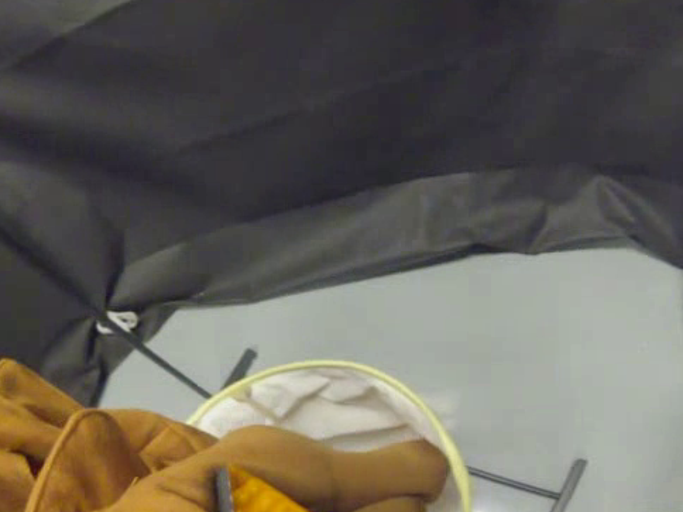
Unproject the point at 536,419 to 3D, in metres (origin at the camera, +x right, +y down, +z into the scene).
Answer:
(0.434, 0.357, 0.830)

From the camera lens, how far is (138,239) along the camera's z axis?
3.663 ft

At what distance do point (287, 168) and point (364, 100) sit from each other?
0.25 meters

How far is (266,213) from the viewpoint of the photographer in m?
1.10

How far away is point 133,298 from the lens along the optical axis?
4.046 feet

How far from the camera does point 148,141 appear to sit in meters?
0.85

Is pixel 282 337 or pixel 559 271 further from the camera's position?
pixel 282 337

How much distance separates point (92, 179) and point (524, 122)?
3.257 ft

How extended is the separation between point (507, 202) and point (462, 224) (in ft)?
0.45

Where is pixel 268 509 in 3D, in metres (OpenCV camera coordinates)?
(-0.015, 0.075, 0.101)

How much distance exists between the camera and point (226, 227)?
112.9 cm

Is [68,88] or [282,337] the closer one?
[68,88]

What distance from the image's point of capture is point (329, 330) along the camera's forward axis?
116.5 centimetres

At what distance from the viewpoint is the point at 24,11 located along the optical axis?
52.9 centimetres

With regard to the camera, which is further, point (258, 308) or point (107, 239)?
point (258, 308)

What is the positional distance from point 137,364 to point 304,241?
27.90 inches

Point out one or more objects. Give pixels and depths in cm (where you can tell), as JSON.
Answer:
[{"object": "hamper", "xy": [438, 440]}, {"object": "pale floor", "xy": [563, 342], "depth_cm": 91.4}, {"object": "garment", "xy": [127, 468]}, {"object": "black cloth wall", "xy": [282, 89], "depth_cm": 80.8}]

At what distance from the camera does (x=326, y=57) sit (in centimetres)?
75.9
